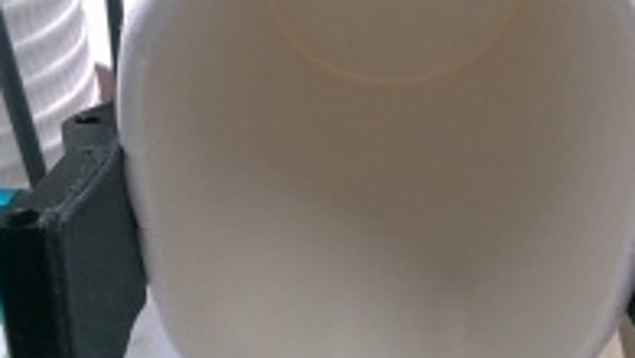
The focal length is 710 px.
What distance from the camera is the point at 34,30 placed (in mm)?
211

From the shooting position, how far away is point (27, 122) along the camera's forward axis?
0.212 m

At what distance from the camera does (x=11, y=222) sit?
0.236 ft

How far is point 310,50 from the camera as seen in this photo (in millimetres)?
147

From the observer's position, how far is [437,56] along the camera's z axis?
0.465 feet

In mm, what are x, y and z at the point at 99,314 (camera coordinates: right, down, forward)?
(-25, 16, 83)

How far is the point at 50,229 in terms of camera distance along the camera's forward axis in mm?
71

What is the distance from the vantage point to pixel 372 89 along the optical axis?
0.150 m

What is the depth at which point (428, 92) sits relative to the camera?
145mm

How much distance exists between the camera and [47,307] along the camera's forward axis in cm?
7.4
